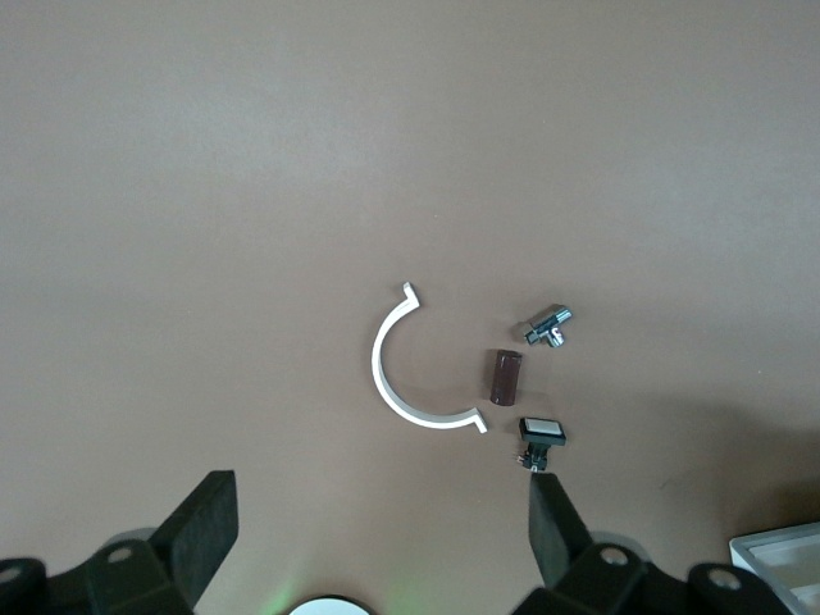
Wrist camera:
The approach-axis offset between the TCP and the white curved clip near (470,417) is 421 millimetres.
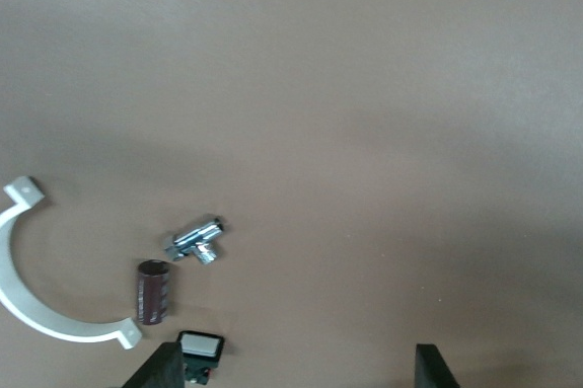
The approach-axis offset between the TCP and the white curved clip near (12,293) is 230 millimetres.
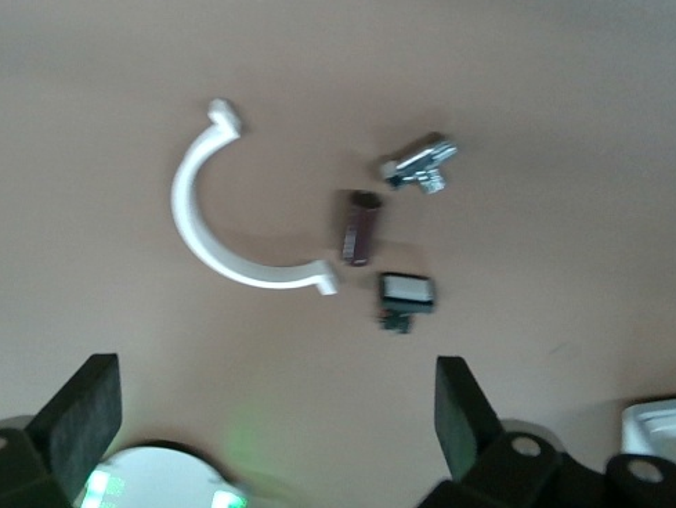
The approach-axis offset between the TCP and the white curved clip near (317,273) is 318 millimetres.
